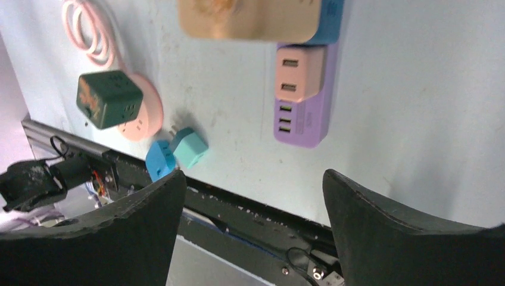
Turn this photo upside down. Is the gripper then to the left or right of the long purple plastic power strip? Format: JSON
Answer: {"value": "right"}
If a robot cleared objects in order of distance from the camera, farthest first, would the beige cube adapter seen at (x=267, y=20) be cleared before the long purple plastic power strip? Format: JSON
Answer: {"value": "no"}
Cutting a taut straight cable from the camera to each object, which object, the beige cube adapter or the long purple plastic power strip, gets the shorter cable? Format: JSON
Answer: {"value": "the beige cube adapter"}
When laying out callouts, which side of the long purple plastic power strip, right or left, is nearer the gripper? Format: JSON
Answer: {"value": "left"}
